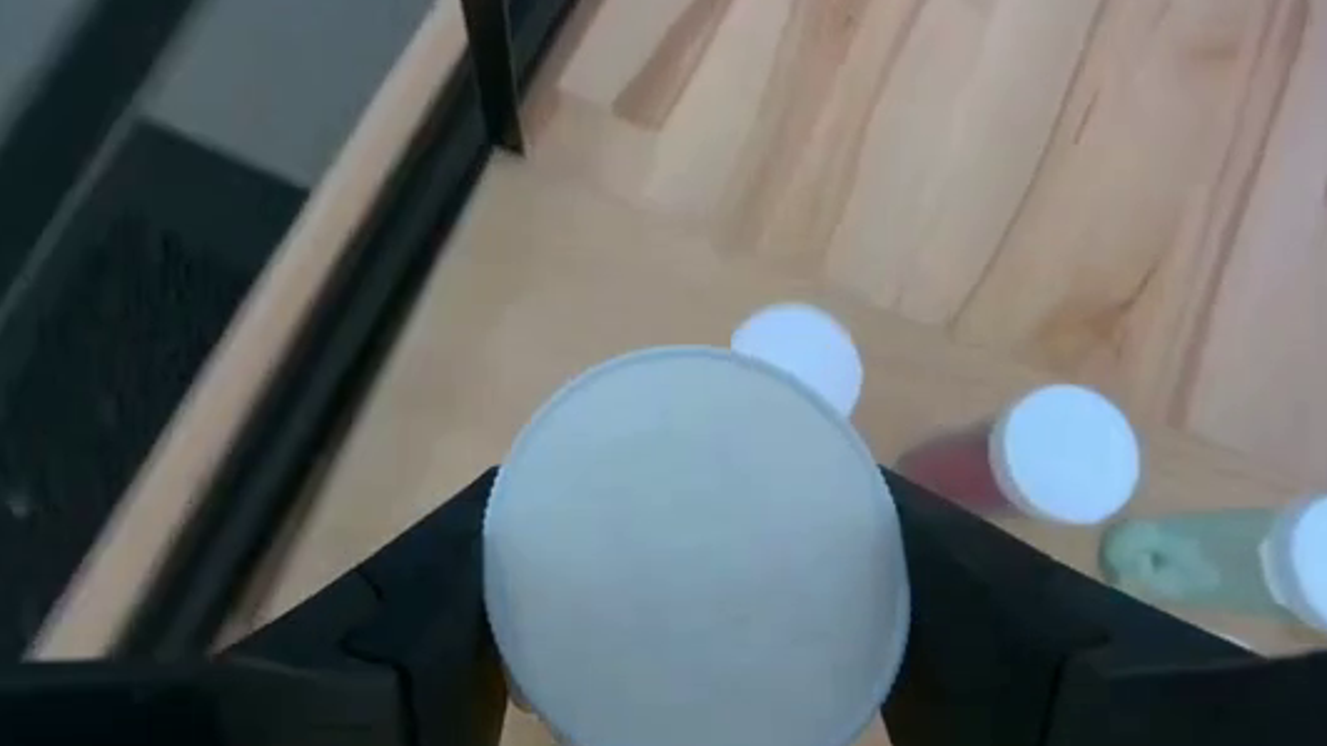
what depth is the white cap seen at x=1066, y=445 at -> about 15.2 centimetres
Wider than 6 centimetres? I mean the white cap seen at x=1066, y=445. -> no
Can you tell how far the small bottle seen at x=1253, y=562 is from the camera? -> about 15.8 centimetres
